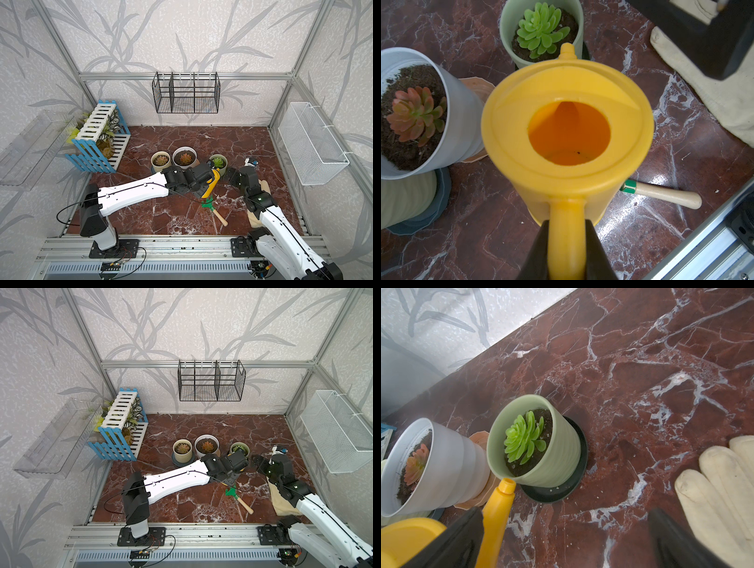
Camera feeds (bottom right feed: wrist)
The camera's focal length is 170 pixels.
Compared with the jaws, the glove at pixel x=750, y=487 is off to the right.
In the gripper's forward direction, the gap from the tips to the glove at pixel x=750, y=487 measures 0.059 m.
